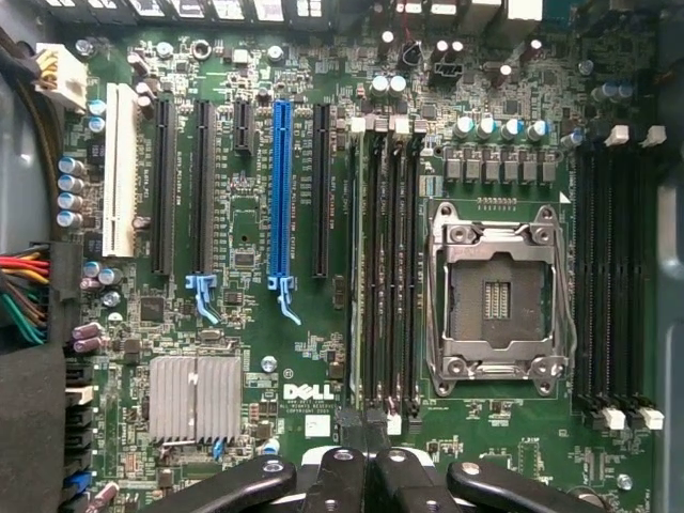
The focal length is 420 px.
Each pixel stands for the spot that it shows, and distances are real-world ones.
Point (x=67, y=110) and point (x=31, y=83) sit about 4.0 centimeters from each other.
The camera is separated from point (x=482, y=71) by 23.1 centimeters.
The estimated depth of point (x=642, y=441) from the camera is 23.3 centimeters.
The vector from point (x=642, y=441) to point (x=509, y=24) has a length of 23.7 centimeters.
Of point (x=95, y=200) and point (x=31, y=83), the camera is closer to point (x=31, y=83).
Point (x=509, y=24) appears at a camera distance of 20.8 centimeters.
A string stretched from point (x=526, y=71) to point (x=95, y=200) would measure 24.5 centimeters.
